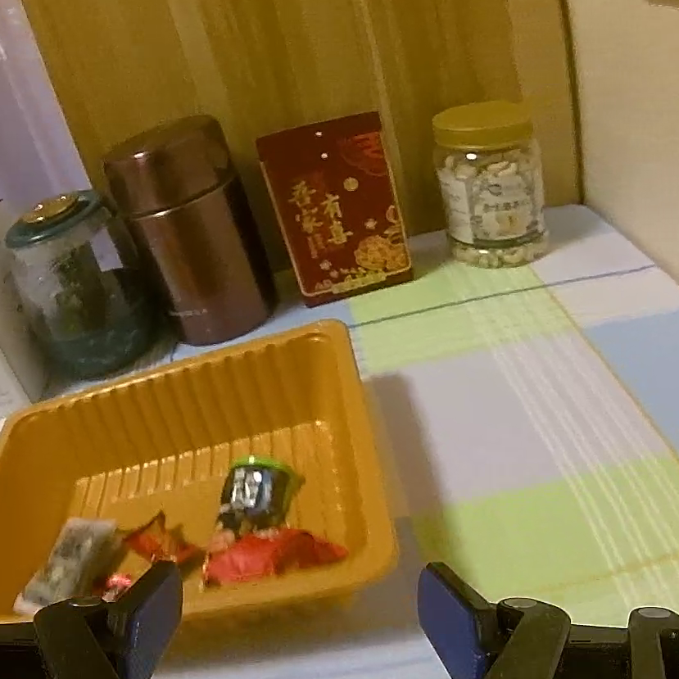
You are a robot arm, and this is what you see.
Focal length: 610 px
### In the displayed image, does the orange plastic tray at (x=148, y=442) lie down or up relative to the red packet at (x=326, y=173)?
Down

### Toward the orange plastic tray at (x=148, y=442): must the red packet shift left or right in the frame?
Left

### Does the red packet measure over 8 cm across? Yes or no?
Yes

